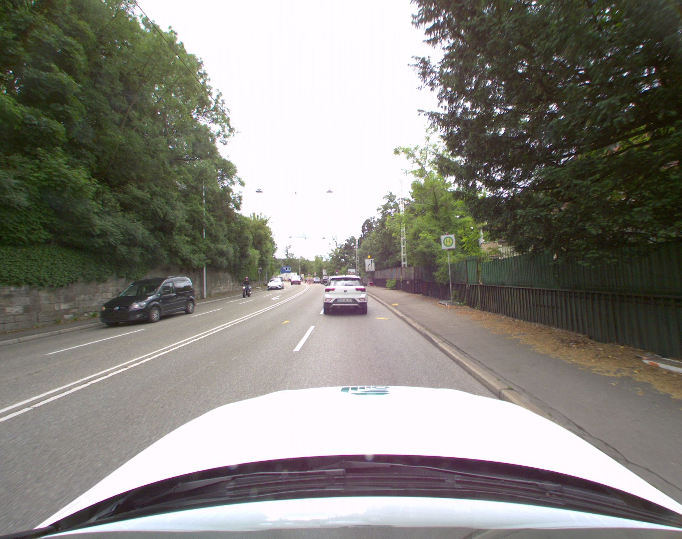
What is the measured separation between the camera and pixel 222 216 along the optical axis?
2679cm

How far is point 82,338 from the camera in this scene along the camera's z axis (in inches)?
367

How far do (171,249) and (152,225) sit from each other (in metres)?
2.54

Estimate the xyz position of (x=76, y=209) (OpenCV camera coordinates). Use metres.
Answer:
(-9.82, -2.22, 11.95)

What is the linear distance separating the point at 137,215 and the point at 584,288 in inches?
738

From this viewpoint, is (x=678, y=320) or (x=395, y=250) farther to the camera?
(x=395, y=250)

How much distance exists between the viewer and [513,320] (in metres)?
7.75

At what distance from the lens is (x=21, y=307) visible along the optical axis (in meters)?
11.3

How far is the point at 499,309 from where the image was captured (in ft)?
29.2

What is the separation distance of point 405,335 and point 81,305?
14.0 metres

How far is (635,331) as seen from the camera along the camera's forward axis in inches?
177

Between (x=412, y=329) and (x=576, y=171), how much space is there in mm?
5493

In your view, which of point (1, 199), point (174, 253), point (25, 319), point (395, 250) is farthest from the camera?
point (395, 250)

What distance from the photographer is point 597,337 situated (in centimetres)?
529

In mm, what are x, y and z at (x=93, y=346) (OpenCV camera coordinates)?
(-6118, 1902, 7871)

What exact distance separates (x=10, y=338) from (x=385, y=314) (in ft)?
38.2

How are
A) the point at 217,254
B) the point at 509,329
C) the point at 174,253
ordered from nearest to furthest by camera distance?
the point at 509,329
the point at 174,253
the point at 217,254

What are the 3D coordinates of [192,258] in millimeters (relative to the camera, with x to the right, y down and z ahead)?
(-9667, -731, 20407)

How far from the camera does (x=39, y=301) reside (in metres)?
11.9

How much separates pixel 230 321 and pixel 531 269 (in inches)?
380

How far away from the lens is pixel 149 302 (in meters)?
12.5

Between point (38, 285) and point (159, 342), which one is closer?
point (159, 342)

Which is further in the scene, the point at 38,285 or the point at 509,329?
the point at 38,285
